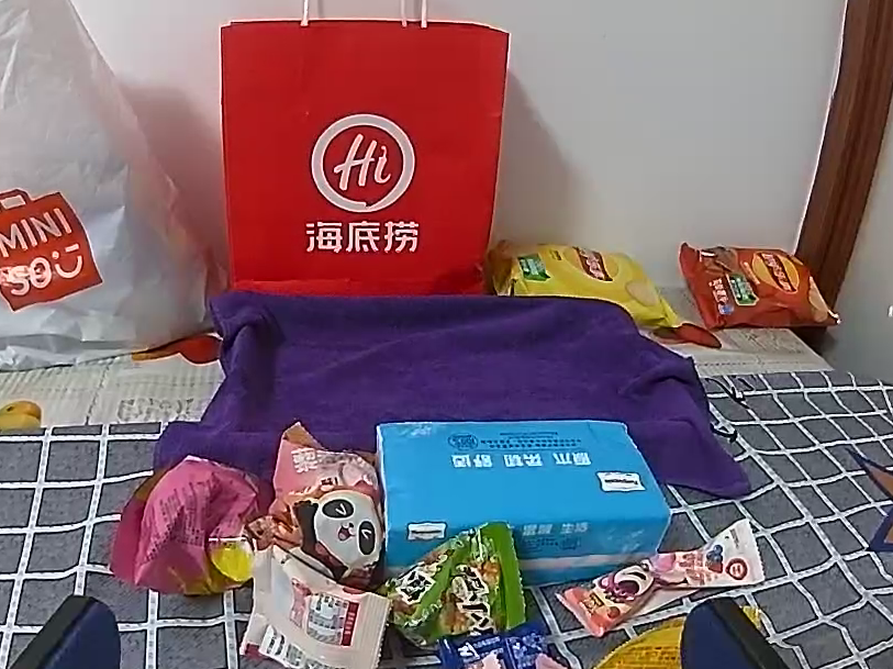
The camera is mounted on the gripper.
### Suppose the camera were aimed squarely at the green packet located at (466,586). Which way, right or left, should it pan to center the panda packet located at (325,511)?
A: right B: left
B: left

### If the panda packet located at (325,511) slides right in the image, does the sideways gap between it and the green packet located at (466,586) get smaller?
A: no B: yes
B: yes

